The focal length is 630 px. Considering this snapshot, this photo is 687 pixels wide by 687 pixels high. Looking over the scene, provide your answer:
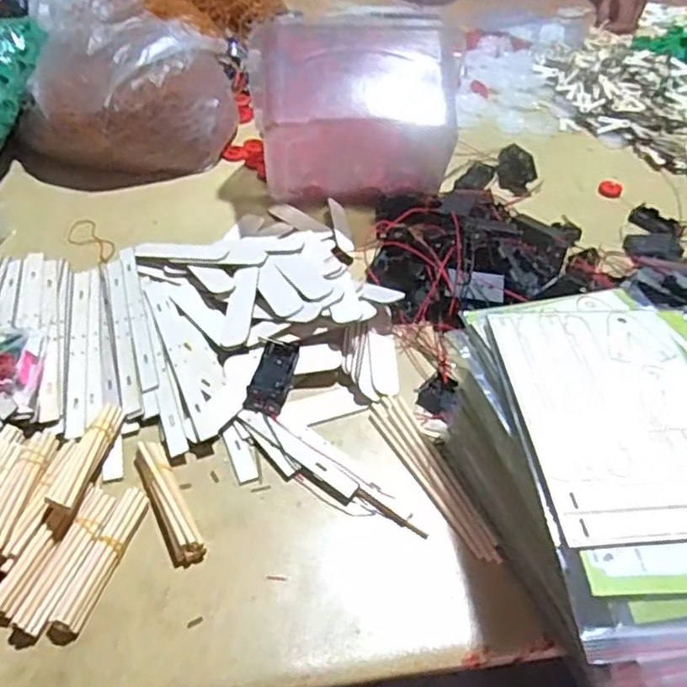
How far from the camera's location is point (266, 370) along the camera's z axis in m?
0.55

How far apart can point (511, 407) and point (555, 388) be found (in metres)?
0.03

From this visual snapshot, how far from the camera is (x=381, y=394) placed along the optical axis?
0.56 metres

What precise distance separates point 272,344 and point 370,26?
1.226 ft

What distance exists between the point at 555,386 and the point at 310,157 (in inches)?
15.73

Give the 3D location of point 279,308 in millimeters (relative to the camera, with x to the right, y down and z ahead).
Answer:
(-60, -33, 589)

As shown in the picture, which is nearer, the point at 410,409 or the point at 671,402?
the point at 671,402

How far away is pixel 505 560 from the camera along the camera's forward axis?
0.46 metres

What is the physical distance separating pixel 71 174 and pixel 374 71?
0.37m

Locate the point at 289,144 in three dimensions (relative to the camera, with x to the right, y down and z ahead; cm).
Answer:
(-5.7, -21.0, 66.3)

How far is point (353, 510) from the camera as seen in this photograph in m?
0.49

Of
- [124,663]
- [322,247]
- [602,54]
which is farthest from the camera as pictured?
[602,54]

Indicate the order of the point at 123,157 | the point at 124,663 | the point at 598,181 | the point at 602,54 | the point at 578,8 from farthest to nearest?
1. the point at 578,8
2. the point at 602,54
3. the point at 598,181
4. the point at 123,157
5. the point at 124,663

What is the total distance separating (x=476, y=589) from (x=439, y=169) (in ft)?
1.48

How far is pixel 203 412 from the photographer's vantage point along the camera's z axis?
0.53 metres

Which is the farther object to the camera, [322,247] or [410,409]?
[322,247]

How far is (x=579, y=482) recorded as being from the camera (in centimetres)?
36.9

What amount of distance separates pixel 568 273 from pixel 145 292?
430 millimetres

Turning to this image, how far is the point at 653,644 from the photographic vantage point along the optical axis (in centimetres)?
32.3

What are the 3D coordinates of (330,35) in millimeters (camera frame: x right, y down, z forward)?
(-14, -323, 660)

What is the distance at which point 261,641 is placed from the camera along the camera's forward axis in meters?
0.42

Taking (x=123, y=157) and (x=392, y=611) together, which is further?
(x=123, y=157)

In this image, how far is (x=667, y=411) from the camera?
41.1 cm
